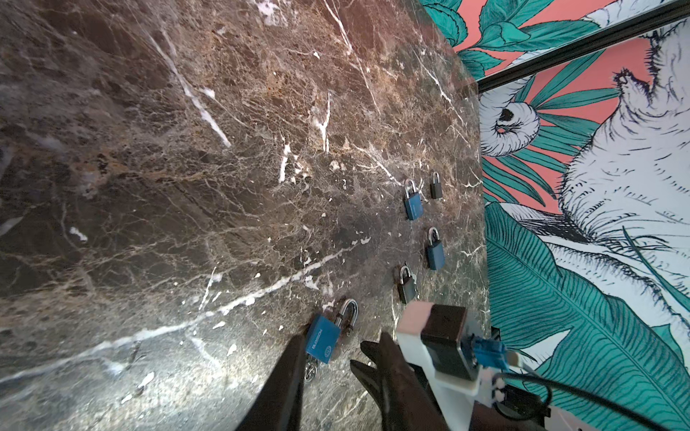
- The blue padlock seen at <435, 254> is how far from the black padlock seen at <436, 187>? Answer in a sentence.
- The distance from the black padlock seen at <436, 187> to the blue padlock seen at <435, 254> is 12.1 cm.
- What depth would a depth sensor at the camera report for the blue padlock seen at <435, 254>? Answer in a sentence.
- The depth at the blue padlock seen at <435, 254> is 43.6 cm.
